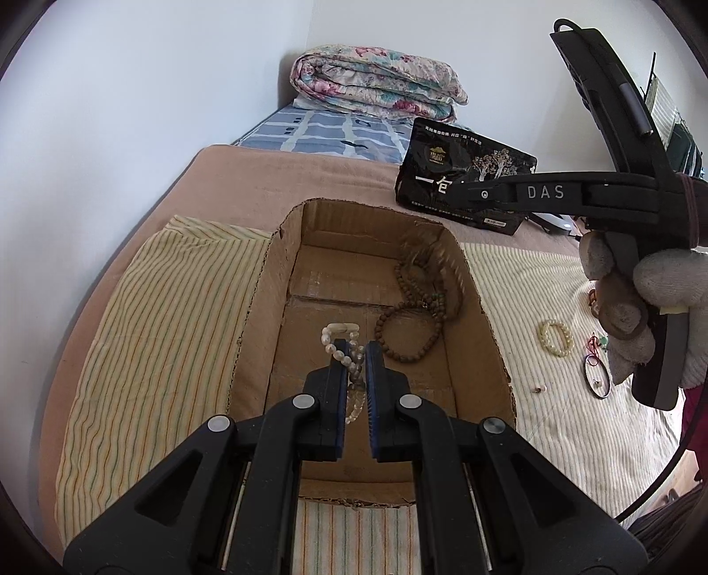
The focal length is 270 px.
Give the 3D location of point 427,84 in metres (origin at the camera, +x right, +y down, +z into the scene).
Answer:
(0.296, -0.789, 0.871)

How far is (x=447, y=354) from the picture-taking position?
0.24 m

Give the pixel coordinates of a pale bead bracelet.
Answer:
(556, 337)

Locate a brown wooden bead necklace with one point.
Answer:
[416, 310]

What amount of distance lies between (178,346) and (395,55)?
118.0 centimetres

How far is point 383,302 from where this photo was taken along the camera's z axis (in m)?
0.27

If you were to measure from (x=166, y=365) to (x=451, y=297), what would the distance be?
270 mm

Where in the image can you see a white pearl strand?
[339, 331]

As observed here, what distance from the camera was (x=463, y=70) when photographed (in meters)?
1.15

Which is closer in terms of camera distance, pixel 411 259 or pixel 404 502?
pixel 404 502

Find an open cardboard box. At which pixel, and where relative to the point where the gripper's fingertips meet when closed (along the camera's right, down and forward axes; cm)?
[261, 305], offset (-6.6, -1.6, 5.7)

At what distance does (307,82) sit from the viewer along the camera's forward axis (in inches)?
33.88

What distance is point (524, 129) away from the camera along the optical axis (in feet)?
4.51

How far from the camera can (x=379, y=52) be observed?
0.80 metres

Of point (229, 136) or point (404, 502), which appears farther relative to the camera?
point (229, 136)

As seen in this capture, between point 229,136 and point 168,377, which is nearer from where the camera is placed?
point 168,377

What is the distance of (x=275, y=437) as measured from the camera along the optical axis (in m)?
0.06

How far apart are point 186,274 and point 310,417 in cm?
24.4

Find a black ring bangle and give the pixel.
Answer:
(598, 378)

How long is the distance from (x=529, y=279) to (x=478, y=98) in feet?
5.00

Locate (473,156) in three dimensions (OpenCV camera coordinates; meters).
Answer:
(0.193, -0.198, 0.380)

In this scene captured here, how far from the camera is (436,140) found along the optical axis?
37.2 centimetres

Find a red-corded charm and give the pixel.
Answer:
(595,347)
